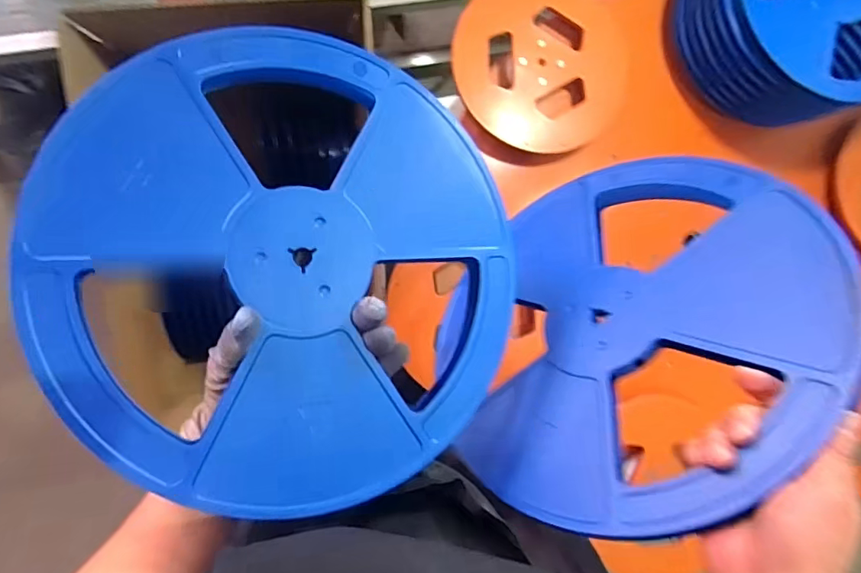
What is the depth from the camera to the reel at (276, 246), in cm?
35.0
